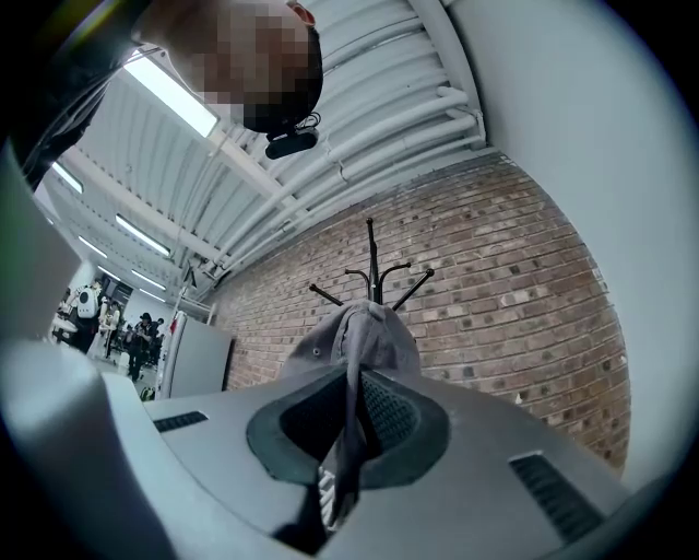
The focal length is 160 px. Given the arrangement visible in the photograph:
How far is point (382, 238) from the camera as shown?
3.303ft

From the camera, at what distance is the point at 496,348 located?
1.512ft

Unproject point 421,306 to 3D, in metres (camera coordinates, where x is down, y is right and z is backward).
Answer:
(0.115, 0.300, -0.692)

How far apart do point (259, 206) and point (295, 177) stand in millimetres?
944

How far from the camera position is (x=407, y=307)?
2.363ft

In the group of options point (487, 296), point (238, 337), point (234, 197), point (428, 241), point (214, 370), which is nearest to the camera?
point (487, 296)

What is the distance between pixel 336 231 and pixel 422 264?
31.31 inches

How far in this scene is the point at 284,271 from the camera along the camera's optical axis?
4.915ft

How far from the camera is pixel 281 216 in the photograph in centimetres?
145.9

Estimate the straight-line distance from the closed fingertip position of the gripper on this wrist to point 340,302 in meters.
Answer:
0.392

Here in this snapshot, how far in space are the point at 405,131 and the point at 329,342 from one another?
1.676m

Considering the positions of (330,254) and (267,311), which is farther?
(267,311)

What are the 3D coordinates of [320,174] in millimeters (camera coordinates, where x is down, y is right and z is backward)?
(-1032, -315, -1424)

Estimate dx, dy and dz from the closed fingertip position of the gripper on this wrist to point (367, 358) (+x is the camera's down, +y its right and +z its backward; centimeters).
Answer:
(0.2, 1.7, -0.3)

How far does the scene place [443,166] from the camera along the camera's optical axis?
40.37 inches

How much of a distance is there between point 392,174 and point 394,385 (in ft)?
4.803

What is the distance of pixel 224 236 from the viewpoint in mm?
2225

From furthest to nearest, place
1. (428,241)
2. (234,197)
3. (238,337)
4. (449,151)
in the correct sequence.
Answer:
1. (234,197)
2. (238,337)
3. (449,151)
4. (428,241)

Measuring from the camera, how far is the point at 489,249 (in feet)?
2.038

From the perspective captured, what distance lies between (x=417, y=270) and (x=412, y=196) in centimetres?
61.6

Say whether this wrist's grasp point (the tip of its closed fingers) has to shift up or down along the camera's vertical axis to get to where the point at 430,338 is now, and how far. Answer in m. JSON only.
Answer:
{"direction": "down", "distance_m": 0.180}

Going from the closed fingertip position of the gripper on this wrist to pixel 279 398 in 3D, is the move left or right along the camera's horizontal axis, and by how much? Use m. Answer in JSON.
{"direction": "left", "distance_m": 0.026}

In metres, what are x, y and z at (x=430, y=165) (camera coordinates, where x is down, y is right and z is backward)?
(-0.924, 0.625, -1.095)

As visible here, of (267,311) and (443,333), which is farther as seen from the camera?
(267,311)

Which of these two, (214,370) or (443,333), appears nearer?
(443,333)

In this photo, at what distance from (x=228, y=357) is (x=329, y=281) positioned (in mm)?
1465

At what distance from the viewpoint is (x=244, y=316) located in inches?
62.49
